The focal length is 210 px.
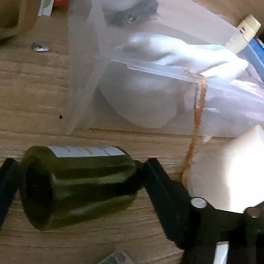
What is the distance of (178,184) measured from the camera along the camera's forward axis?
0.313 ft

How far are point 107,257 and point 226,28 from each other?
32.5 cm

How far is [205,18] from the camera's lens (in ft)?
0.82

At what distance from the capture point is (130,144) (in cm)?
16.5

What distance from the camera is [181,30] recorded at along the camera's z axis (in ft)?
0.87

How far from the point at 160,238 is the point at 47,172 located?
103 millimetres

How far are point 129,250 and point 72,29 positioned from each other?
0.19 meters

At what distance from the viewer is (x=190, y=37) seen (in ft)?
0.92

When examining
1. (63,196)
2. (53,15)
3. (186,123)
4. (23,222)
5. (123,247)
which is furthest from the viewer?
(53,15)

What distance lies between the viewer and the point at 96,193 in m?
0.09

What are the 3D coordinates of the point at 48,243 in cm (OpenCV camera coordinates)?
(-4.5, 6.9, 10.3)

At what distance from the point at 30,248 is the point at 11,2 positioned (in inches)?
6.68

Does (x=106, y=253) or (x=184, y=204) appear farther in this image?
(x=106, y=253)

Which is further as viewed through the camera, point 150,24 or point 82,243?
point 150,24

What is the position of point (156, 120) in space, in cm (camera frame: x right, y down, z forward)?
(1.9, -0.9, 16.1)

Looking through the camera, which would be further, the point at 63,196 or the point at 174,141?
the point at 174,141

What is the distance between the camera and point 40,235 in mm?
103

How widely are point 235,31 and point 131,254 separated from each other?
32.7 centimetres

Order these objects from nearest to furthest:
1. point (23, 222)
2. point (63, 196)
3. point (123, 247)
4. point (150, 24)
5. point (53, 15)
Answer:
1. point (63, 196)
2. point (23, 222)
3. point (123, 247)
4. point (53, 15)
5. point (150, 24)

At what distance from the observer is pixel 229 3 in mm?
337

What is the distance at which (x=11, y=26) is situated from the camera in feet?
0.43

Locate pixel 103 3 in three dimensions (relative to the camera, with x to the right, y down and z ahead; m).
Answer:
(-0.027, -0.152, 0.210)

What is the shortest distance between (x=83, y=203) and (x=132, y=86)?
2.57 inches
